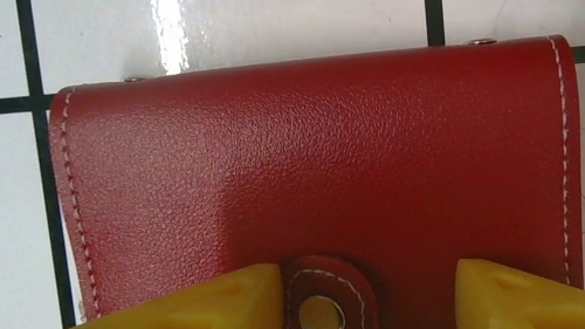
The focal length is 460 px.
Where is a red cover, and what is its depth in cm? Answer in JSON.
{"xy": [398, 163], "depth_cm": 8.8}
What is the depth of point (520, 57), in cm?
8.7
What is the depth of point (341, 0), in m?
0.107
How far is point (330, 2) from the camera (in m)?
0.108
